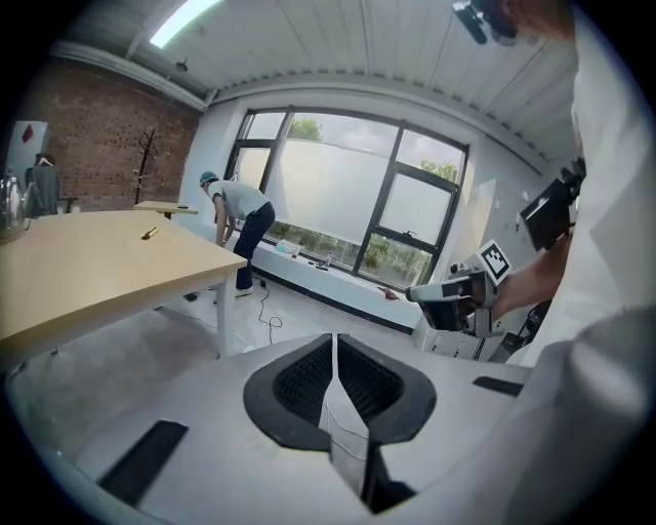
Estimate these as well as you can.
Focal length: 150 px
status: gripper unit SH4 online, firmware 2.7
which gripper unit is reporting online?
Gripper unit SH4 is online.

80 centimetres: is point (362,332) farther than that from the camera?
Yes.

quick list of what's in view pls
Gripper jaws, wooden table, two people, windows, coat stand, floor cable, handheld device with marker

How far does the camera sit from point (332,135)? A rough figure will do. Say it as you would aloud.
One hundred eighty-two centimetres.

Can you tell if point (197,295) is closer to the camera than point (272,299)?
Yes.

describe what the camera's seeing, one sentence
A fisheye view past a gripper's dark jaws into a white room with a brick wall, big windows and a pale wooden table, where one person bends over near the windows and another at the right holds a device with a square marker.

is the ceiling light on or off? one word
On

From this vantage point, how far off is the person near (241,210)? A rough figure will do. Say it as you would aloud.
One hundred twenty-one centimetres.

